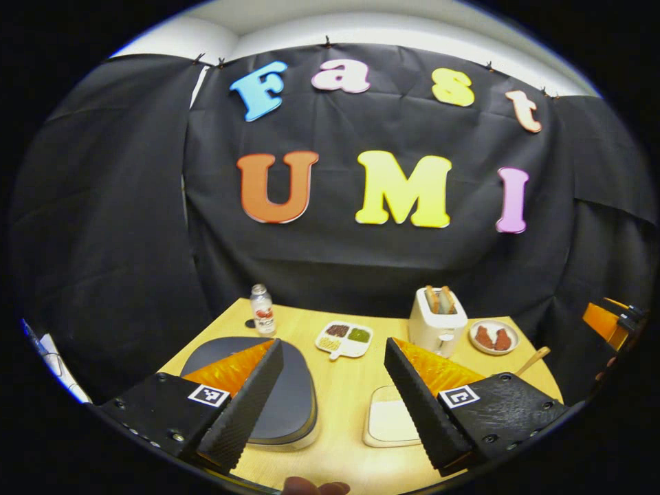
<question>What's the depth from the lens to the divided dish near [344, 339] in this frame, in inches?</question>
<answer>23.7 inches</answer>
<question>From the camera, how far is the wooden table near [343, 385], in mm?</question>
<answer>435 millimetres</answer>
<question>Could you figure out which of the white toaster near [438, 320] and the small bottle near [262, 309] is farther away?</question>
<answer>the small bottle</answer>
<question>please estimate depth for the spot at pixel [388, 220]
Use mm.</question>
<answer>770 millimetres</answer>
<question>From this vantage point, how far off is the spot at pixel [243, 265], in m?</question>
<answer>0.846 metres</answer>
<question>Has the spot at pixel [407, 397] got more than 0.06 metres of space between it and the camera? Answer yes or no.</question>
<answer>yes</answer>
